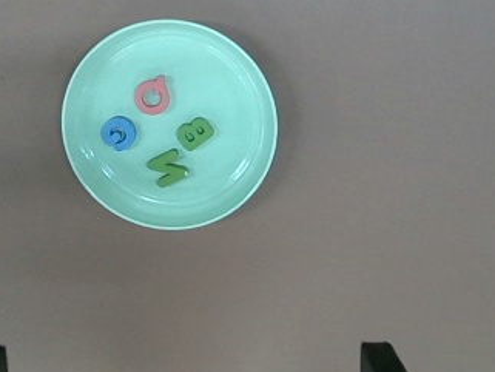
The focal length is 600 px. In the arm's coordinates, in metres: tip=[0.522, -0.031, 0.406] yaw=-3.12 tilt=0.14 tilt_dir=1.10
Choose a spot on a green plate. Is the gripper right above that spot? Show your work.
Green plate: pixel (230, 87)
Going straight down, the gripper lands at: (237, 95)
Offset right in the image ≈ -0.006 m
Offset up in the image ≈ 0.008 m
Image right, in the arm's axes = (cos(yaw), sin(yaw)) = (cos(-3.12), sin(-3.12)) = (-1.000, -0.022)
Image up, in the arm's axes = (-sin(yaw), cos(yaw)) = (0.022, -1.000)
Move = offset right × image right + offset up × image up = -0.006 × (-1.000, -0.022) + 0.008 × (0.022, -1.000) = (0.006, -0.008) m
New position = tip + move = (0.522, -0.031) + (0.006, -0.008) = (0.528, -0.039) m
Length of the move = √(0.006² + (-0.008)²) = 0.010 m
Lined up (within 0.02 m)? 0.010 < 0.02, so yes
